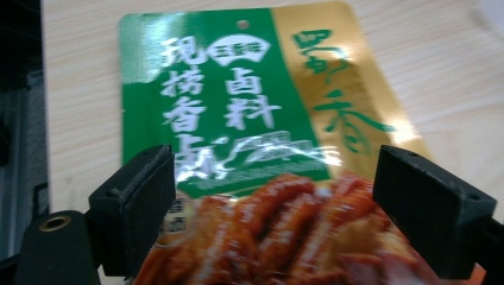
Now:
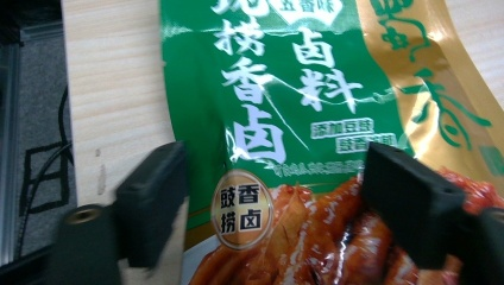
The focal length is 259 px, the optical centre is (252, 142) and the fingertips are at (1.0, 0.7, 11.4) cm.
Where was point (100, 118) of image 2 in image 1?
[72, 152]
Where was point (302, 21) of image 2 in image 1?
[235, 63]
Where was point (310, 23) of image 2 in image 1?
[242, 63]
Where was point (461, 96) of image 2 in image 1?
[368, 109]
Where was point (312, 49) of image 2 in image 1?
[242, 82]
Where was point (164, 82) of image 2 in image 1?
[121, 119]
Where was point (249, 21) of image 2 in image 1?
[191, 69]
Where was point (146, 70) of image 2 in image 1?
[111, 110]
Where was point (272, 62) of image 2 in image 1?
[207, 96]
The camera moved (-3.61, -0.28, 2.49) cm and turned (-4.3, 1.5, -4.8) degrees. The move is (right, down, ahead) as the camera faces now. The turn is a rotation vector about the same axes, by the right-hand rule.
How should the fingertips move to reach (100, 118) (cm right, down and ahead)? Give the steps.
Same point in image 1: (72, 152)
Lens distortion: small
With the camera's turn undone = (72, 152) rotated by (4.3, -1.5, 4.8) degrees = (62, 117)
Shift in x = 62 − 100 = -38 px
Pixels from centre = 62 − 252 = -190 px
Depth = (focal length × move right − pixels from centre × move ahead) / shift = (259 × (-3.61) − (-190) × 2.49) / (-38) = (-934.99 − (-473.1)) / (-38) = -461.89 / (-38) = 12.2 cm
Right of the camera = (x − centre x) × depth / focal length = (100 − 252) × 12.2 / 259 = -7.2 cm
Down from the camera = (y − centre y) × depth / focal length = (118 − 142) × 12.2 / 259 = -1.1 cm
Offset = (right, down, depth) − fingertips = (-7.2, -1.1, 12.2) − (1.0, 0.7, 11.4) = (-8.2, -1.8, 0.8) cm
Between the fingers? no
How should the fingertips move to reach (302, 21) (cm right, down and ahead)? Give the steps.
Same point in image 1: (235, 63)
Lens distortion: small
With the camera's turn undone = (235, 63) rotated by (4.3, -1.5, 4.8) degrees = (235, 40)
Shift in x = 235 − 302 = -67 px
Pixels from centre = 235 − 252 = -17 px
Depth = (focal length × move right − pixels from centre × move ahead) / shift = (259 × (-3.61) − (-17) × 2.49) / (-67) = (-934.99 − (-42.33)) / (-67) = -892.66 / (-67) = 13.3 cm
Right of the camera = (x − centre x) × depth / focal length = (302 − 252) × 13.3 / 259 = 2.6 cm
Down from the camera = (y − centre y) × depth / focal length = (21 − 142) × 13.3 / 259 = -6.2 cm
Offset = (right, down, depth) − fingertips = (2.6, -6.2, 13.3) − (1.0, 0.7, 11.4) = (1.6, -6.9, 1.9) cm
Between the fingers? no
